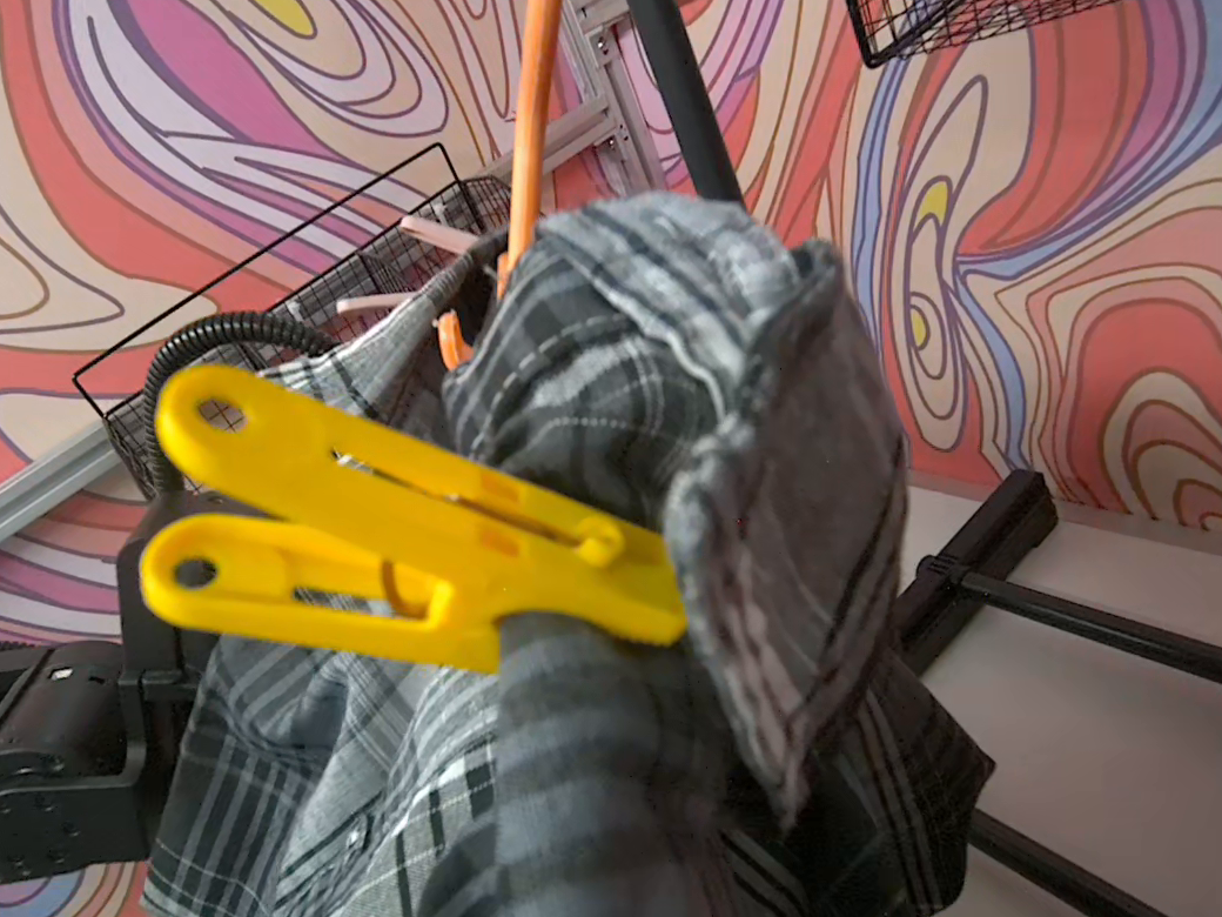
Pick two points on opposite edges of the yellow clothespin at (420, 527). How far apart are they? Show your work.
Physical size ≈ 2.3 cm
Opposite edges: (399, 661), (433, 446)
Size in the image = √((433 − 399)² + (661 − 446)²) = 218 px
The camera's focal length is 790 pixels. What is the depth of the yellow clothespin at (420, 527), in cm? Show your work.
Distance from the camera = focal length × physical size ÷ size in the image = 790 × 2.3 ÷ 218 = 8.3 cm
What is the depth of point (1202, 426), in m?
0.54
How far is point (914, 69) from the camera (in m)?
0.57
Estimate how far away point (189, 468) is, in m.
0.08
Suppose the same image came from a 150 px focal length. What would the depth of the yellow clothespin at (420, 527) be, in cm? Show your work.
Distance from the camera = focal length × physical size ÷ size in the image = 150 × 2.3 ÷ 218 = 1.6 cm
